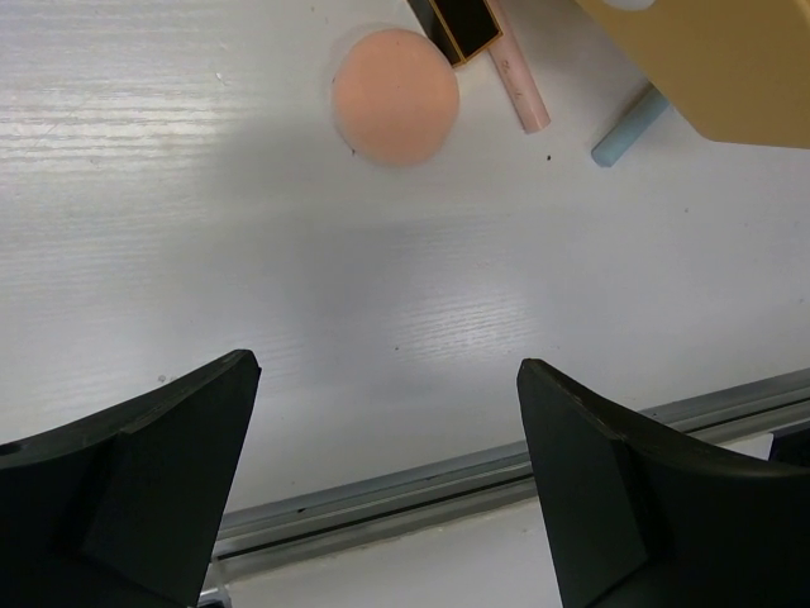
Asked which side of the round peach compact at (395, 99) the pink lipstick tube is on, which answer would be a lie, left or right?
left
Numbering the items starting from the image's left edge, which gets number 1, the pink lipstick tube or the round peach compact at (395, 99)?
the round peach compact
